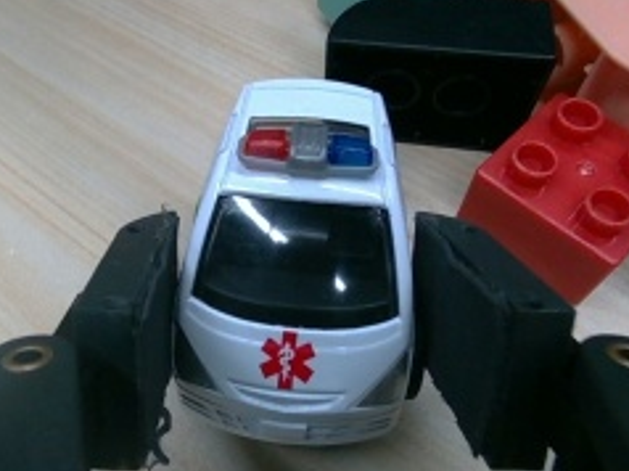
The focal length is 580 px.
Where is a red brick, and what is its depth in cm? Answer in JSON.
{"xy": [577, 186], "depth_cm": 11.5}
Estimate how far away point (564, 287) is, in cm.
12.0
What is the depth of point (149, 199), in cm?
14.6
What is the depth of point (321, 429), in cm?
8.1
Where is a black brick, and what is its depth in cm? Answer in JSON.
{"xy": [442, 51], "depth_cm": 12.1}
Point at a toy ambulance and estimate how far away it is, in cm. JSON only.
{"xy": [297, 265], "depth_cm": 8.2}
